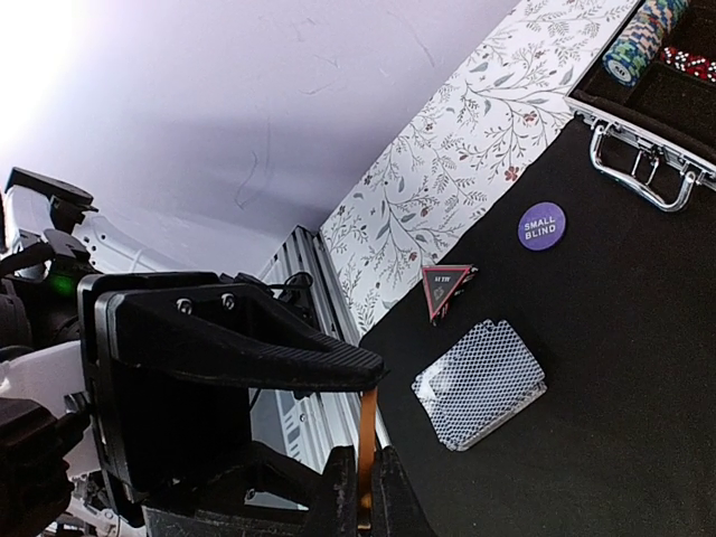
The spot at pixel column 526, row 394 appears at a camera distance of 243 mm.
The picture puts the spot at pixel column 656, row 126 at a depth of 215 mm.
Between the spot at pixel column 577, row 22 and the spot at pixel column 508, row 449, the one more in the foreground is the spot at pixel column 508, row 449.
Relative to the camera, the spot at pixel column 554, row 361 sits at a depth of 257 mm.
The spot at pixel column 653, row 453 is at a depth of 173 mm.
